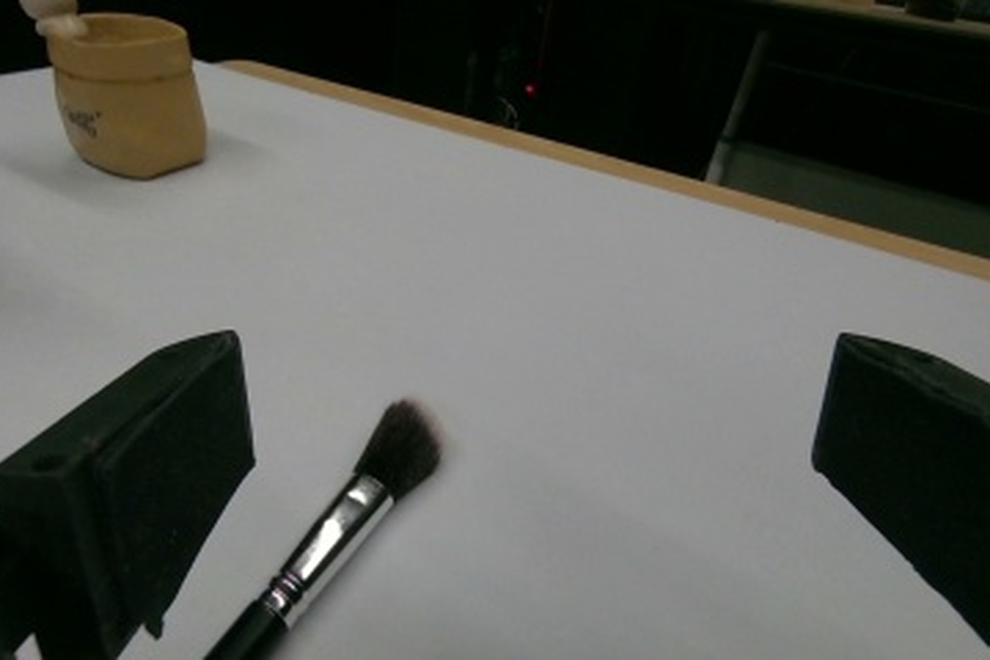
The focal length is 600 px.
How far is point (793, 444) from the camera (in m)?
0.22
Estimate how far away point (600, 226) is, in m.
0.36
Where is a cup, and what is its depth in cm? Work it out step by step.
Location: (125, 78)
Edge pixels: (58, 108), (193, 80)
Apparent span = sqrt((193 - 58)**2 + (108 - 80)**2) = 138 px
True span ~ 7.9 cm
Depth = focal length * true span / apparent span = 600 * 7.9 / 138 = 34.3 cm
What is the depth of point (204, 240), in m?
0.31
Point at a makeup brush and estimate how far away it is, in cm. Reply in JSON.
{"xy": [400, 457], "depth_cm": 18.5}
